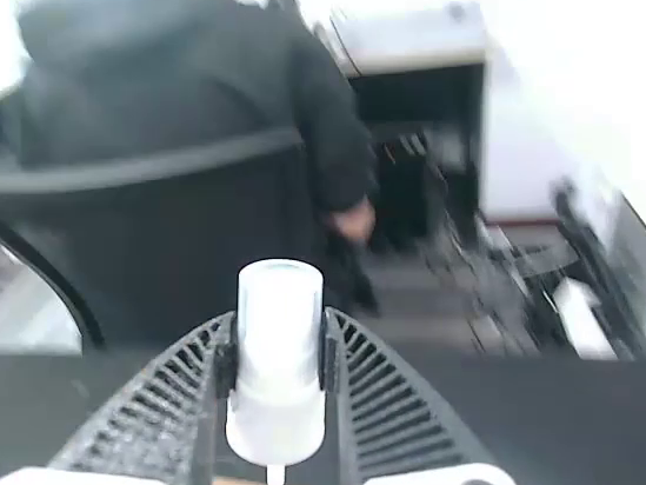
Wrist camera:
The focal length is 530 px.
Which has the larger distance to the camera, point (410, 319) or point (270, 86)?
Point (410, 319)
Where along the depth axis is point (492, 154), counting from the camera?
176.9cm
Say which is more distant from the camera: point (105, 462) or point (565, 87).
Point (565, 87)
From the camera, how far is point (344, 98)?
70.9cm
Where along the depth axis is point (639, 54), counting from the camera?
101.3cm
